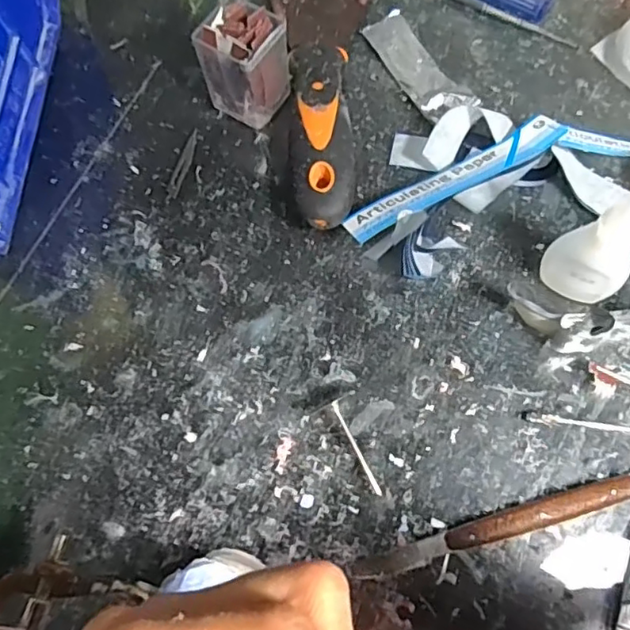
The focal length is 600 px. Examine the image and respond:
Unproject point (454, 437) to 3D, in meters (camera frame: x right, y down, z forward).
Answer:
(0.063, 0.055, 0.270)

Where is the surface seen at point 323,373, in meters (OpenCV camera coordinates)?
(0.004, 0.027, 0.283)

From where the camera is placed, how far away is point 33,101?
1.104 ft

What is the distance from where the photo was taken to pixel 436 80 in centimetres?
32.7

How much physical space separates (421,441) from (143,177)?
197mm

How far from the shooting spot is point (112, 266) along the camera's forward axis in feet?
1.013

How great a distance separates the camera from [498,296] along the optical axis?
29.0 centimetres

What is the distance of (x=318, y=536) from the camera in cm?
26.0

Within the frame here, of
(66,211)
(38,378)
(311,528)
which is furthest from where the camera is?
(66,211)

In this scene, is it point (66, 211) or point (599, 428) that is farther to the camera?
point (66, 211)

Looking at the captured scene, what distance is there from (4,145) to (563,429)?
307mm

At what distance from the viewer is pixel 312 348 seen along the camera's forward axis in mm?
287

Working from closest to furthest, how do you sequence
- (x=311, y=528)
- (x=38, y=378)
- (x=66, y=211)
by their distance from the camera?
(x=311, y=528) < (x=38, y=378) < (x=66, y=211)

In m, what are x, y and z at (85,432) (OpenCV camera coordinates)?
(-0.103, 0.053, 0.283)

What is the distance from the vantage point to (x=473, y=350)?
0.282 meters

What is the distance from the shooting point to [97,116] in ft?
1.109

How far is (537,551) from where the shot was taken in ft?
0.829

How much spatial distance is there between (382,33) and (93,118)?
169 mm

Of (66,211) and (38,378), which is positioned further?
(66,211)

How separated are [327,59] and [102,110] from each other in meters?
0.128

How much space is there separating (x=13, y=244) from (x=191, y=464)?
0.477 feet

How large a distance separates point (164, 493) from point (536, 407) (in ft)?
0.560
